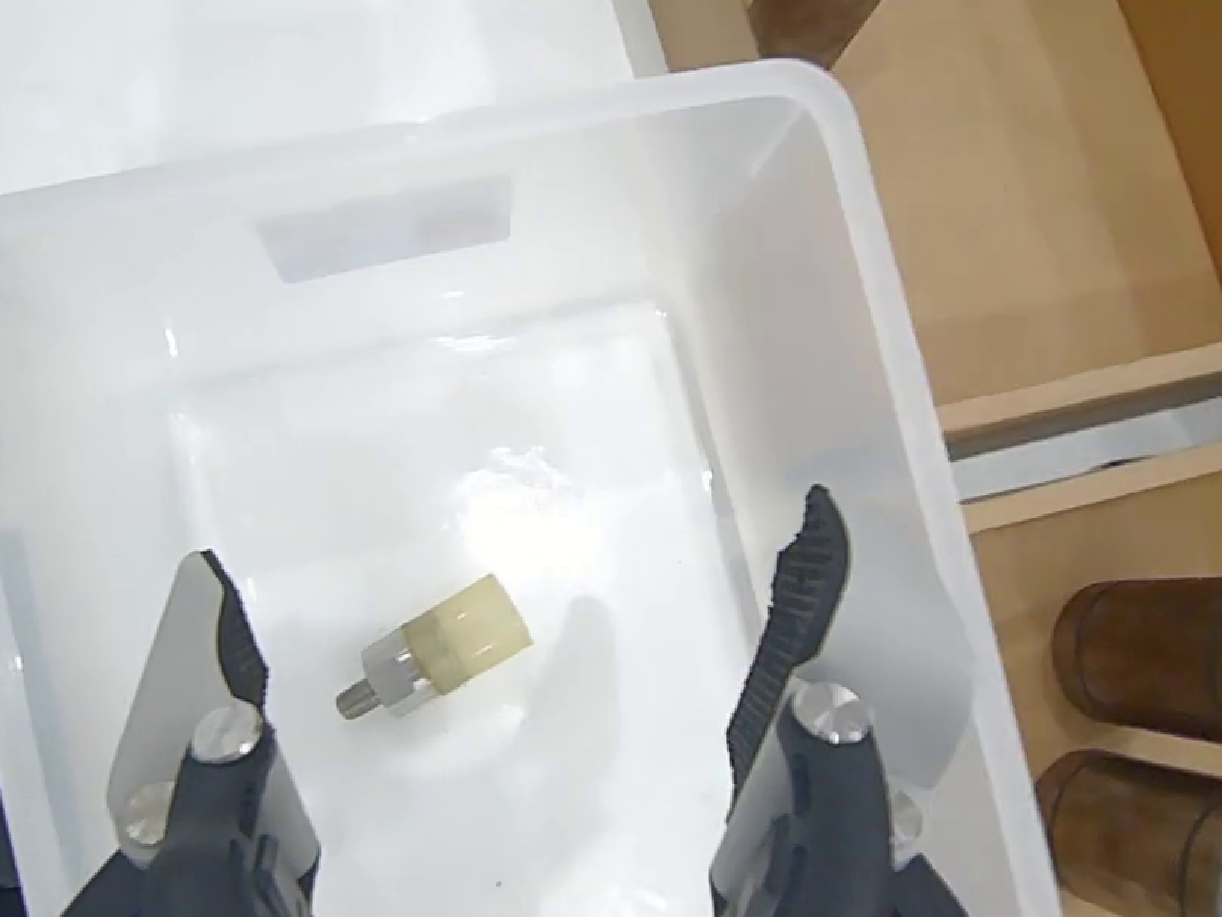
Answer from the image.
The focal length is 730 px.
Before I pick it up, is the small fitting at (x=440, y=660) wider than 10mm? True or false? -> True
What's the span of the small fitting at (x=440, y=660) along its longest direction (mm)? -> About 63mm
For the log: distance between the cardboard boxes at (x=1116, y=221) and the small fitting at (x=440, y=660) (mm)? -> About 303mm
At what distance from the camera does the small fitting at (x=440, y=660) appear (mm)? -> About 211mm
